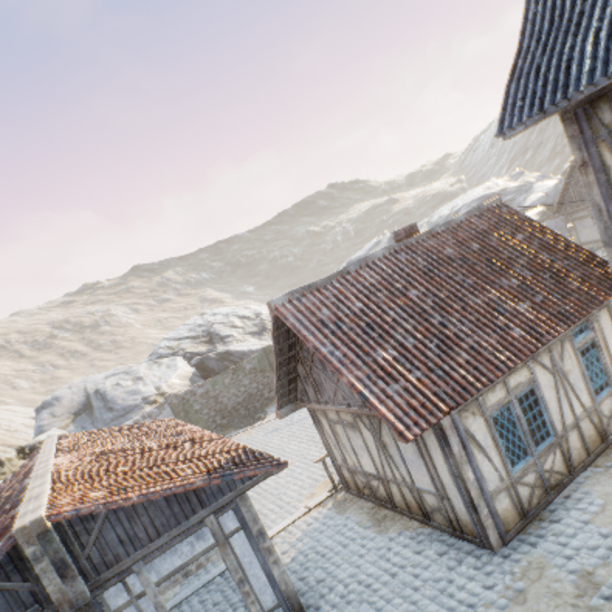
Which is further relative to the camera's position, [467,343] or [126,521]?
[467,343]

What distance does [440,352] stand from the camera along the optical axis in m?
9.87

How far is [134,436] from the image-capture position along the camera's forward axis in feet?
52.8

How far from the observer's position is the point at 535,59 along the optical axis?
24.7 ft

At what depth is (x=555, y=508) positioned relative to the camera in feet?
31.0

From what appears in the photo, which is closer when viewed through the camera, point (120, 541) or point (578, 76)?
point (578, 76)

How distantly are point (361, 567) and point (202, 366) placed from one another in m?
24.3

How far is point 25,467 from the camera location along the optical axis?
1585cm

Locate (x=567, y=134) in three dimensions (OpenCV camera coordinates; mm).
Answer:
(3864, -2491, 7310)

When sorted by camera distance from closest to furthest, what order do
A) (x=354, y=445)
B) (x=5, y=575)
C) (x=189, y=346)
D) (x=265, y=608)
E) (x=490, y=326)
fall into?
(x=5, y=575) < (x=265, y=608) < (x=490, y=326) < (x=354, y=445) < (x=189, y=346)

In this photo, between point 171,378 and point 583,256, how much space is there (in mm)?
24379

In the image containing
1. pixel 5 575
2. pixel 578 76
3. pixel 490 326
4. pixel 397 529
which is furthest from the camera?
pixel 397 529

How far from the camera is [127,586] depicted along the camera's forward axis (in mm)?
8258

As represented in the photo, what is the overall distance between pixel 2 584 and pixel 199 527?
3024 mm

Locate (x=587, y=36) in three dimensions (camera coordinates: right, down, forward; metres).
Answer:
(3.76, -3.54, 6.69)

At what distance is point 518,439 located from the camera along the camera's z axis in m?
9.54

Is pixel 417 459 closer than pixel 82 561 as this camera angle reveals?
No

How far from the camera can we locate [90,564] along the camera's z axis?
8068 millimetres

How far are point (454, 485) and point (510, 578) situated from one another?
1.83 metres

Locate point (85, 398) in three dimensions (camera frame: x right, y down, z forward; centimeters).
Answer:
(-1344, 587, 3086)

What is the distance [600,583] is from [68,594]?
8.40 m

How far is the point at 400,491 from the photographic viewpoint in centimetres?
1123

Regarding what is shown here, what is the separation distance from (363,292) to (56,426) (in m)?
24.5
